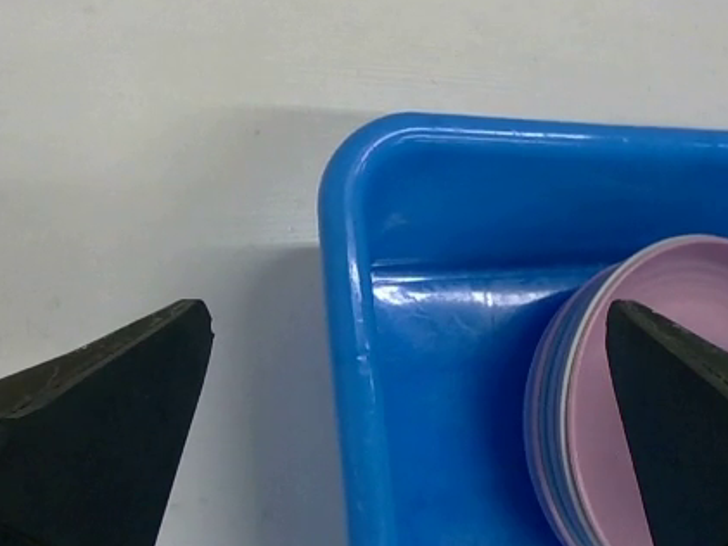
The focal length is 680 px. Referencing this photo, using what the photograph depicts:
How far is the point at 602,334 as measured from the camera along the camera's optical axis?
1.166 feet

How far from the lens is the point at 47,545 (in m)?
0.09

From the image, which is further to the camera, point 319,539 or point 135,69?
point 135,69

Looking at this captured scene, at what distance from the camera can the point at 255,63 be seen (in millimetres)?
404

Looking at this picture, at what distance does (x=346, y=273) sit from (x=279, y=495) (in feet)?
0.50

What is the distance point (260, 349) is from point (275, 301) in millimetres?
27

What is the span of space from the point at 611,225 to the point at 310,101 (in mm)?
194

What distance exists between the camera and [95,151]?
37.2 centimetres

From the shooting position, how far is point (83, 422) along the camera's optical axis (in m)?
0.10

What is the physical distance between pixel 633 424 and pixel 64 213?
1.038 ft

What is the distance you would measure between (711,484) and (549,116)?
15.32 inches

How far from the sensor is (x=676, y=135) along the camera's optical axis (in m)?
0.32

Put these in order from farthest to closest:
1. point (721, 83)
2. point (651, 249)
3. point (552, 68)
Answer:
point (721, 83) > point (552, 68) > point (651, 249)

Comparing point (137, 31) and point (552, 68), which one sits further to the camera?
point (552, 68)

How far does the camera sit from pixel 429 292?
39.6 centimetres

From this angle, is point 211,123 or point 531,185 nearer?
point 531,185

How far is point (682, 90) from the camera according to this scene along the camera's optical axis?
18.96 inches

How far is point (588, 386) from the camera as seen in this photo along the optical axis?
35.8 cm

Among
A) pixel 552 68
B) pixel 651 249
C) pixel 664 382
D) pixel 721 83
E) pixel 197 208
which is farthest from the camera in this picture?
pixel 721 83

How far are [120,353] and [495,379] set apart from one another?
30.9 centimetres

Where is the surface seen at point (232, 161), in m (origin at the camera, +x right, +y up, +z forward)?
(-0.073, 0.063, 0.388)

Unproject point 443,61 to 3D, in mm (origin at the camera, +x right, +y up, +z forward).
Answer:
(52, 139, 436)

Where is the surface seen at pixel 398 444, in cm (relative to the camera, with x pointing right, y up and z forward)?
(1.9, -9.3, 37.2)
